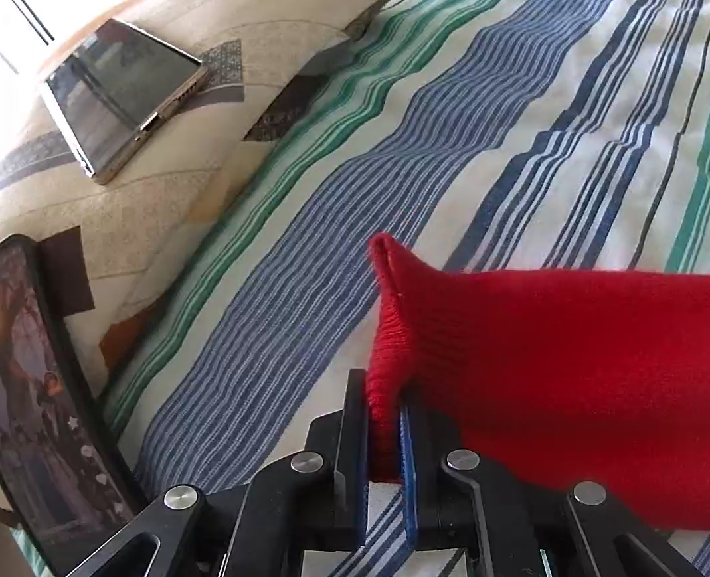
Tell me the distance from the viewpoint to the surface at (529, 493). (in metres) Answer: about 0.065 metres
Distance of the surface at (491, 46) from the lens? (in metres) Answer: about 0.182 metres
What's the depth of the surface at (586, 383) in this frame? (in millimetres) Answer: about 100 millimetres
